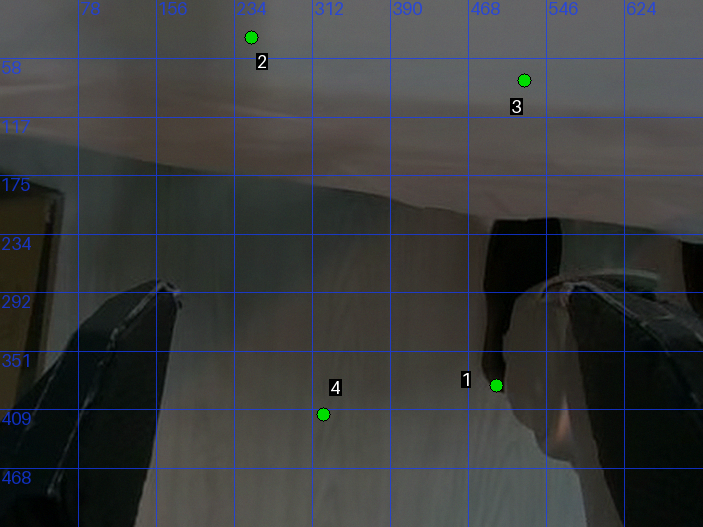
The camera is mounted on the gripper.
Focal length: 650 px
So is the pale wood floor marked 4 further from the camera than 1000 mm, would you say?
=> nope
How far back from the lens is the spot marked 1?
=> 650 mm
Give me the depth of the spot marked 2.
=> 222 mm
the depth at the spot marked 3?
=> 205 mm
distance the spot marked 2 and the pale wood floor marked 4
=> 520 mm
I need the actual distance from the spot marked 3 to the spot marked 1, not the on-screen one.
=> 487 mm
